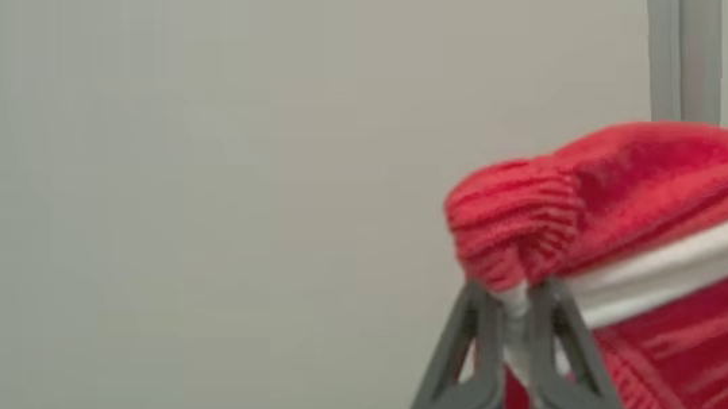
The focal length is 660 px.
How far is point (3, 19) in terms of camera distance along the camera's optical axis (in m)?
0.381

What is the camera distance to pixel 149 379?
450mm

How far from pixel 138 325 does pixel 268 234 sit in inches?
3.66

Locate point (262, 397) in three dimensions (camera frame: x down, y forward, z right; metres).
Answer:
(0.126, 0.462, -0.064)

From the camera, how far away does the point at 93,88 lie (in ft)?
1.303

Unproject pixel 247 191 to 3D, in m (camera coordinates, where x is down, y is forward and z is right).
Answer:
(-0.008, 0.425, -0.068)

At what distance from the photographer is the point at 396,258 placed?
0.449 metres

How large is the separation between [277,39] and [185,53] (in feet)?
0.161

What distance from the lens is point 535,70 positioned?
1.383 ft

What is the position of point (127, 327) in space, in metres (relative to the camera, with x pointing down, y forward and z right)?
(0.074, 0.439, -0.138)

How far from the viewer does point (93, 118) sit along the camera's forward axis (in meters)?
0.403

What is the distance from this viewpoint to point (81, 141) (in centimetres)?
40.6

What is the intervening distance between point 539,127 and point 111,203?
260mm

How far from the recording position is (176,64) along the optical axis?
0.398 m

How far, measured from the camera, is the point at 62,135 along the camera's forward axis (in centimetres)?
40.4

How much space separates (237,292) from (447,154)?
156 millimetres

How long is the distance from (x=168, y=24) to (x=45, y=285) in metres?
0.165
